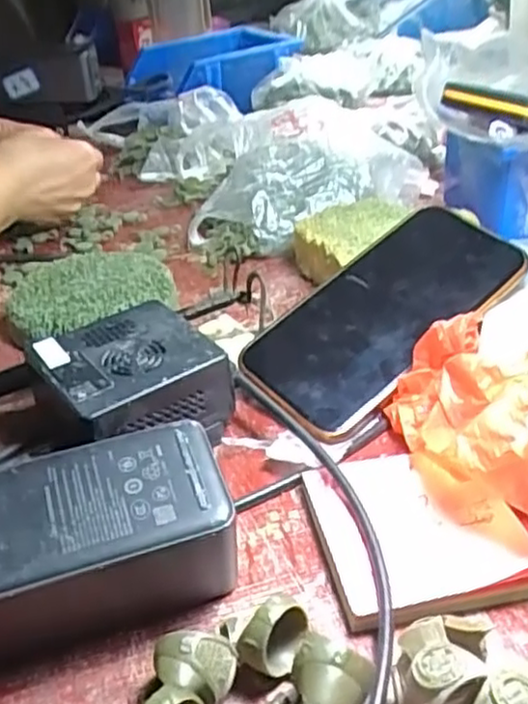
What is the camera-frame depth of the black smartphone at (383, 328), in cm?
39.1
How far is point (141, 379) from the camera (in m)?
0.33
